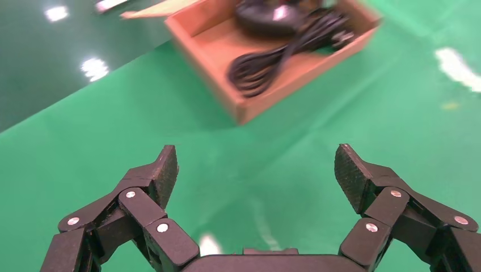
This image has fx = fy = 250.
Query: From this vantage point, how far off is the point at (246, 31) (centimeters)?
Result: Around 40.0cm
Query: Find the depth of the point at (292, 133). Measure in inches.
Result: Around 13.2in
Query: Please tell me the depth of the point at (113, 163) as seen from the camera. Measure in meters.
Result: Around 0.312m
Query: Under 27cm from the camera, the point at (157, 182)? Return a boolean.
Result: True
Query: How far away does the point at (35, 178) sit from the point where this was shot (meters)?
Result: Around 0.303m
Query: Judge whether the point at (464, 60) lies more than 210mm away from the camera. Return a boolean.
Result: True
